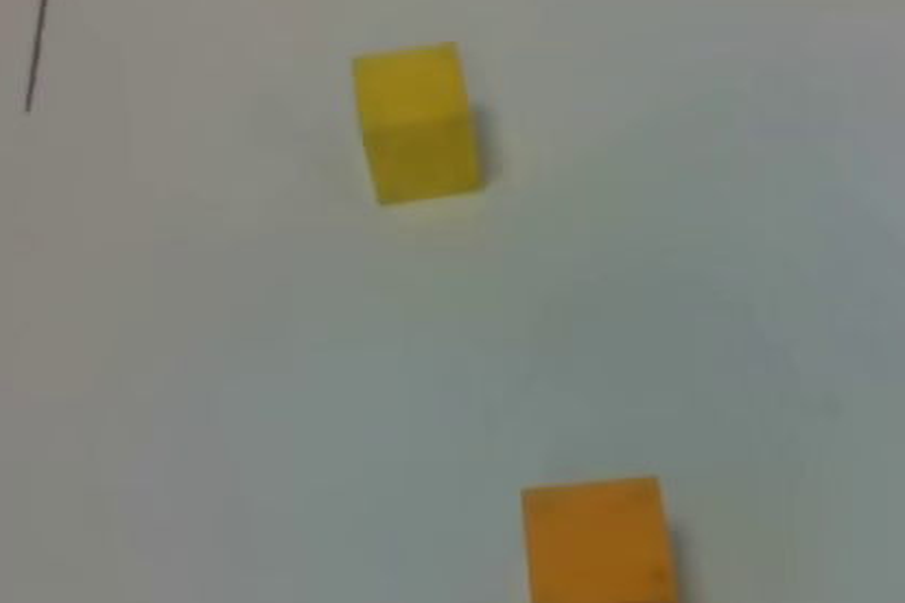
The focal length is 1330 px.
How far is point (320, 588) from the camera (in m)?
0.397
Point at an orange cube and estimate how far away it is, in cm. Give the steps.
Pixel: (602, 571)
Opposite edges: (530, 581), (674, 565)
Span in pixels = √((674 - 530)² + (581 - 565)²) = 145 px
Real span ≈ 3.9 cm
Depth = focal length · real span / span in pixels = 1330 · 3.9 / 145 = 35.8 cm
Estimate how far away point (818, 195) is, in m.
0.499
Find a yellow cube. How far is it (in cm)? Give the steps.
Pixel: (416, 121)
Opposite edges: (406, 50), (430, 197)
Span in pixels = √((430 - 406)² + (197 - 50)²) = 149 px
Real span ≈ 5.3 cm
Depth = focal length · real span / span in pixels = 1330 · 5.3 / 149 = 47.3 cm
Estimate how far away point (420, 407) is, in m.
0.439
